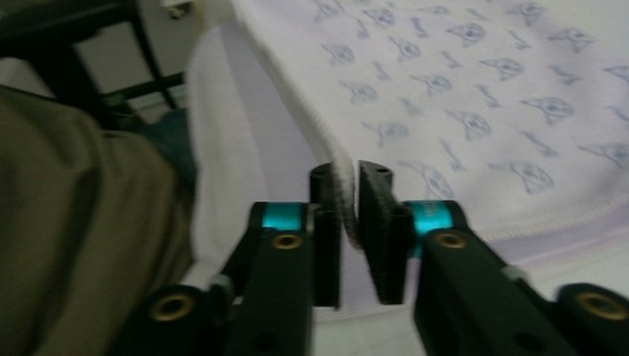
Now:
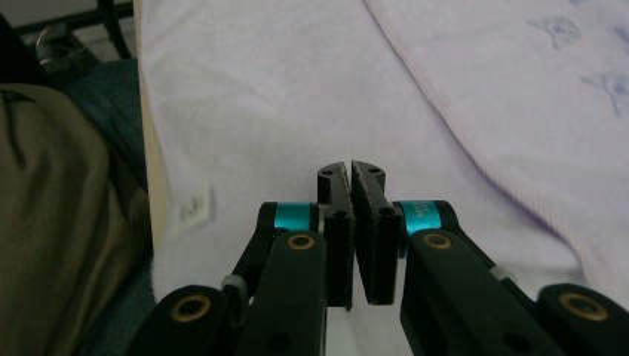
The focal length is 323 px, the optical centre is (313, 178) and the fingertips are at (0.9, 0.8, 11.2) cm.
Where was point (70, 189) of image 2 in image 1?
[149, 197]
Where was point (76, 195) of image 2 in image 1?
[153, 203]
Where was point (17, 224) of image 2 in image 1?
[113, 219]
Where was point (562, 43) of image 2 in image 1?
[509, 77]
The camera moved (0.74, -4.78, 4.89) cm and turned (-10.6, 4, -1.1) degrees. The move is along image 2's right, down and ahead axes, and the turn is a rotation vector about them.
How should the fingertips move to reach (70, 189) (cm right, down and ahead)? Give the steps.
Match in image 1: (149, 197)
Lens distortion: small
With the camera's turn undone = (149, 197) rotated by (10.6, -4, 1.1) degrees = (118, 133)
Parallax in y = 133 - 189 = -56 px
Pixels from centre = 133 - 178 = -45 px
Depth = (focal length · move down - pixels from centre · move ahead) / parallax = (323 · (-4.78) - (-45) · 4.89) / (-56) = (-1543.94 - (-220.05)) / (-56) = -1323.89 / (-56) = 23.6 cm
Right of the camera = (x - centre x) · depth / focal length = (70 - 313) · 23.6 / 323 = -17.8 cm
Down from the camera = (y - centre y) · depth / focal length = (189 - 178) · 23.6 / 323 = 0.8 cm
Offset = (right, down, depth) - fingertips = (-17.8, 0.8, 23.6) - (0.9, 0.8, 11.2) = (-18.7, 0.0, 12.4) cm
Would closing now pinch that exact spot? no
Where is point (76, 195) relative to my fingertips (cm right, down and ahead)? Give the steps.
Match in image 1: (153, 203)
Lens distortion: small
With the camera's turn undone = (153, 203) rotated by (10.6, -4, 1.1) degrees = (123, 139)
Parallax in y = 139 - 195 = -56 px
Pixels from centre = 139 - 178 = -39 px
Depth = (focal length · move down - pixels from centre · move ahead) / parallax = (323 · (-4.78) - (-39) · 4.89) / (-56) = (-1543.94 - (-190.71)) / (-56) = -1353.23 / (-56) = 24.2 cm
Right of the camera ≈ -18.0 cm
Down from the camera ≈ 1.2 cm
Offset = (right, down, depth) - fingertips = (-18.0, 1.2, 24.2) - (0.9, 0.8, 11.2) = (-18.9, 0.4, 13.0) cm
Would closing now pinch that exact spot? no
